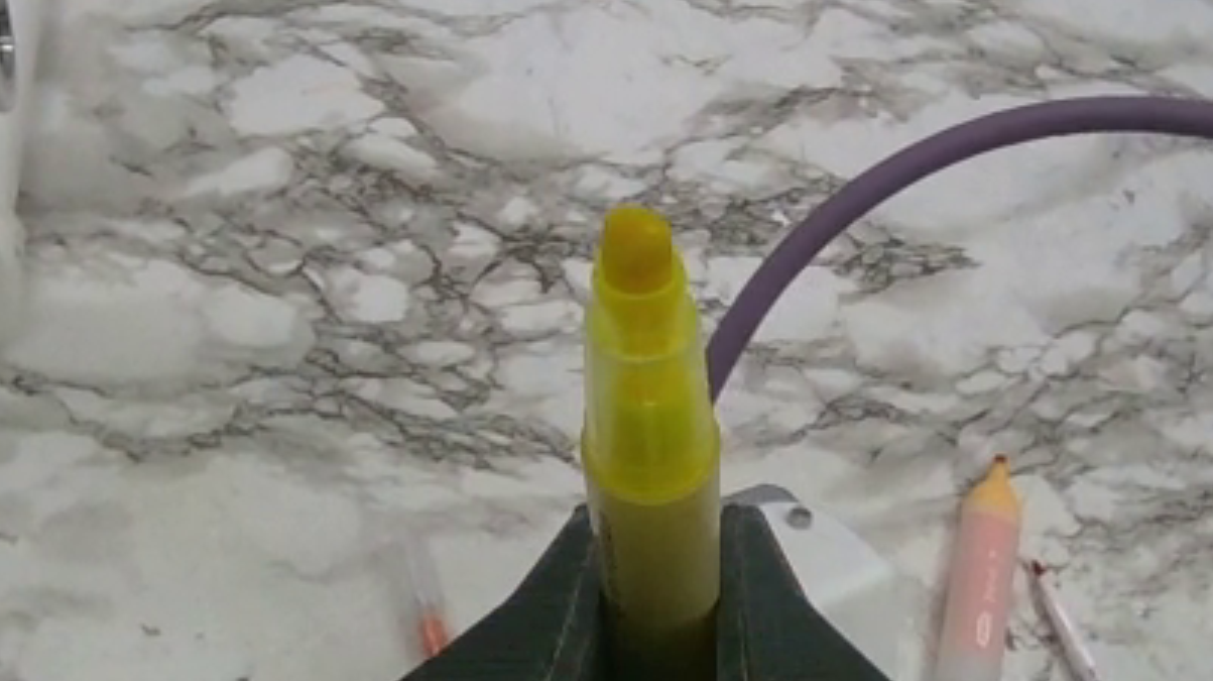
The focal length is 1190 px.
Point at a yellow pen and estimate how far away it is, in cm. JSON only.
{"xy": [648, 449], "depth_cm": 8.9}
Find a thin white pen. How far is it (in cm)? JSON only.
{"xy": [1072, 640], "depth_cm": 44.7}
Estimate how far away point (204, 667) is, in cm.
36.6
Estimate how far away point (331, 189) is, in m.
0.458
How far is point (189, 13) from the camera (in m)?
0.478
